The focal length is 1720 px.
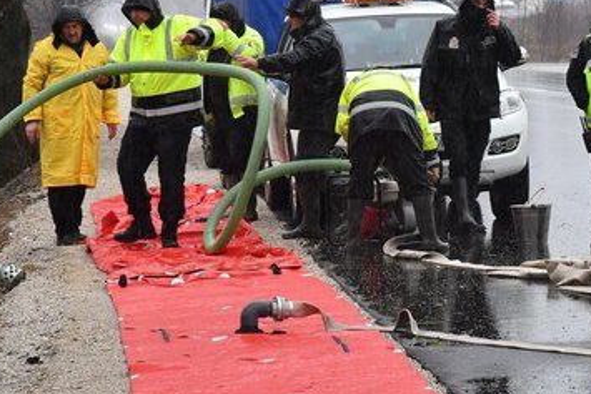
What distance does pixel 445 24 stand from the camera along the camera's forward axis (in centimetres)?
1317

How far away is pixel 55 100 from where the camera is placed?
13.6 m

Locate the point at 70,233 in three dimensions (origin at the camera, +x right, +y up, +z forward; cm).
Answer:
(-185, -30, 1418)

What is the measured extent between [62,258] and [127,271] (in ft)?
4.75

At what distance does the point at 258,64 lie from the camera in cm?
1290

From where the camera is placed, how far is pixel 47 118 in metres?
13.6

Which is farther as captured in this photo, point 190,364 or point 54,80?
point 54,80

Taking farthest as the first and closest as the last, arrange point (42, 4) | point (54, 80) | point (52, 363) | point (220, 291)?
1. point (42, 4)
2. point (54, 80)
3. point (220, 291)
4. point (52, 363)

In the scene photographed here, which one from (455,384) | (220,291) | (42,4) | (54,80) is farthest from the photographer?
(42,4)

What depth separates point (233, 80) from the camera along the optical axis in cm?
1453

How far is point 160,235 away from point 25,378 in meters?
4.91

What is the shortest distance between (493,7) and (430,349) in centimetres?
509

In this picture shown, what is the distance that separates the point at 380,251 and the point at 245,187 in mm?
1127

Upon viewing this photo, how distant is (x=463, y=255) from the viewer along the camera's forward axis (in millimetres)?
12505

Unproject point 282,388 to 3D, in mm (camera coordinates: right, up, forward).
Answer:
(-60, -871, 7830)

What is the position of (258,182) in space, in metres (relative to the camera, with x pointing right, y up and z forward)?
(-0.27, 0.11, 12.85)

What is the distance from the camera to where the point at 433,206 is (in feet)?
41.4

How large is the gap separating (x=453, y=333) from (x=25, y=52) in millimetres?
15658

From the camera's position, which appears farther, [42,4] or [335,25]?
[42,4]

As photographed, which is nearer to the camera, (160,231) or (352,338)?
(352,338)

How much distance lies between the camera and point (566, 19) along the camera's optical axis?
6589cm

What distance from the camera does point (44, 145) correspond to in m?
13.7

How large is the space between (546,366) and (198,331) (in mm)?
2219
